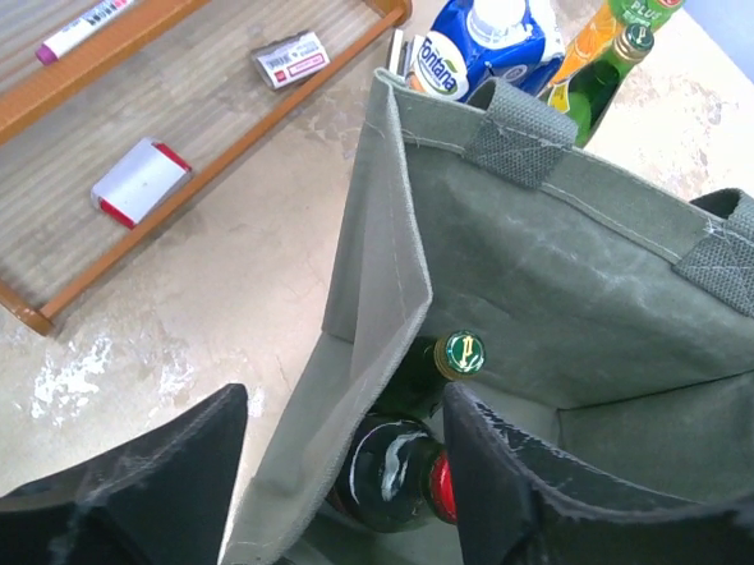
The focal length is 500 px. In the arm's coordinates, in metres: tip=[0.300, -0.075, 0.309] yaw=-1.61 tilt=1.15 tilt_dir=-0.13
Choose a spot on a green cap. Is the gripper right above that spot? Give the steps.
Green cap: pixel (460, 352)
Spot straight below the gripper: (291, 444)
Gap right in the image ≈ 0.081 m
Gap up in the image ≈ 0.041 m
Image right, in the arm's axes = (cos(yaw), sin(yaw)) = (cos(-1.61), sin(-1.61)) = (-0.039, -0.999)
Image up, in the arm's axes = (-sin(yaw), cos(yaw)) = (0.999, -0.039)
Move = gap right × image right + gap up × image up = 0.081 × (-0.039, -0.999) + 0.041 × (0.999, -0.039) = (0.038, -0.083) m
New position = tip + move = (0.300, -0.075) + (0.038, -0.083) = (0.338, -0.158) m
Length of the move = √(0.038² + (-0.083)²) = 0.091 m
Lined up (within 0.02 m)? 0.091 ≥ 0.02, so no
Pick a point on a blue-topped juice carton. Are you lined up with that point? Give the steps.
Blue-topped juice carton: pixel (481, 38)
Spot straight below the gripper: (291, 444)
Gap right in the image ≈ 0.088 m
Gap up in the image ≈ 0.218 m
Image right, in the arm's axes = (cos(yaw), sin(yaw)) = (cos(-1.61), sin(-1.61)) = (-0.039, -0.999)
Image up, in the arm's axes = (-sin(yaw), cos(yaw)) = (0.999, -0.039)
Move = gap right × image right + gap up × image up = 0.088 × (-0.039, -0.999) + 0.218 × (0.999, -0.039) = (0.214, -0.096) m
New position = tip + move = (0.300, -0.075) + (0.214, -0.096) = (0.514, -0.171) m
Length of the move = √(0.214² + (-0.096)²) = 0.235 m
Lined up (within 0.02 m)? 0.235 ≥ 0.02, so no
